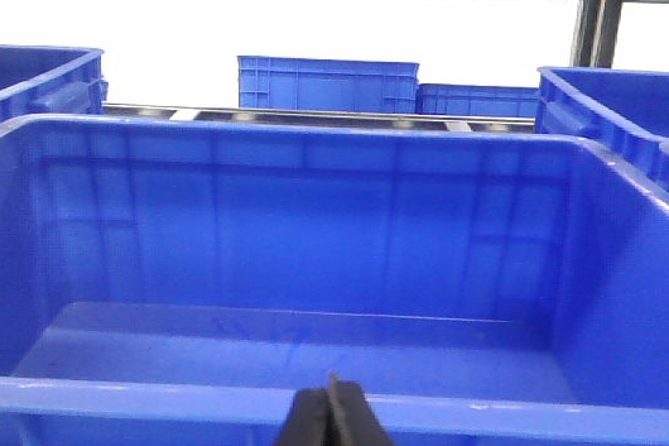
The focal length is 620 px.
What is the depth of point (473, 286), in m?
0.514
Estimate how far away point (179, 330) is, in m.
0.499
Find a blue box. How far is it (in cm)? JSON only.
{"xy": [470, 100], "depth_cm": 180.5}
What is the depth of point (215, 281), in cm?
51.7
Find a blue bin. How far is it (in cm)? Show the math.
Pixel: (293, 84)
Edge pixels: (239, 81), (416, 88)
Span in pixels = √((416 − 239)² + (88 − 81)²) = 177 px
Physical span ≈ 42.3 cm
Depth = focal length × physical span ÷ span in pixels = 620 × 42.3 ÷ 177 = 148.2 cm
